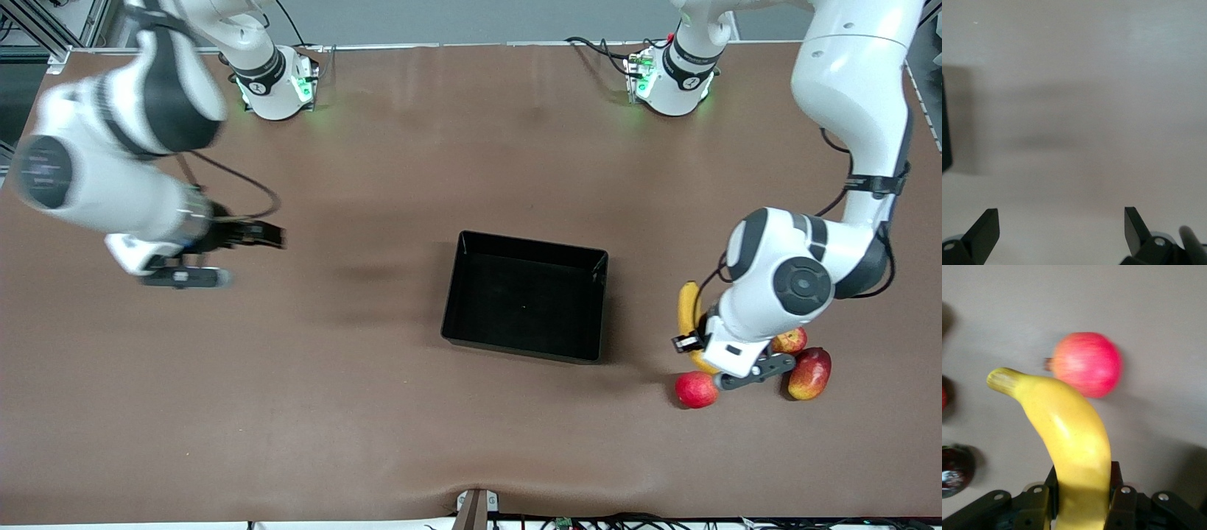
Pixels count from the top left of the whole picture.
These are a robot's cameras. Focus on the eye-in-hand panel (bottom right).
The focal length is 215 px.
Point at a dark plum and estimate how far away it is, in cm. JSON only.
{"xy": [946, 469], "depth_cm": 25.7}
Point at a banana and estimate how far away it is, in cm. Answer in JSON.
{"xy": [1072, 436], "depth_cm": 12.0}
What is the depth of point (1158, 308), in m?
0.267
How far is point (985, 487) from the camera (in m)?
0.307
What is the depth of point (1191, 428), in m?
0.283
